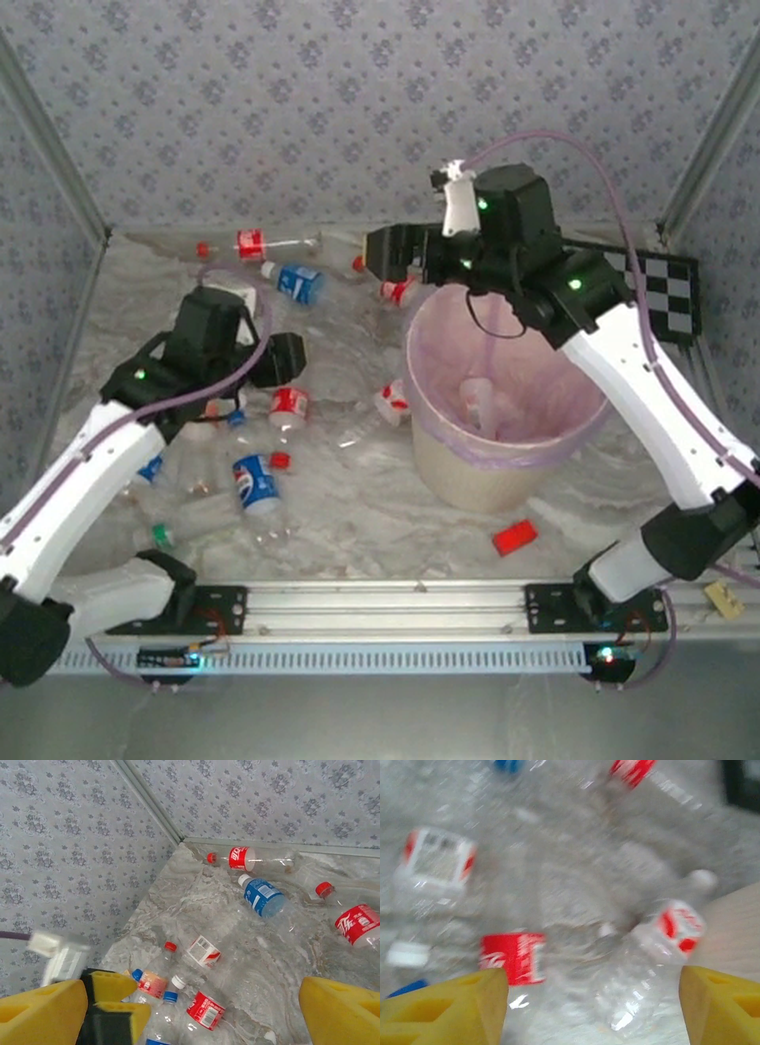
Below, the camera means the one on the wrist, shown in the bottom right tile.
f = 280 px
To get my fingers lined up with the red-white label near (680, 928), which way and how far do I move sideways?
Right by 9.8cm.
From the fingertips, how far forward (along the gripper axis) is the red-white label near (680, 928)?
18.0cm.
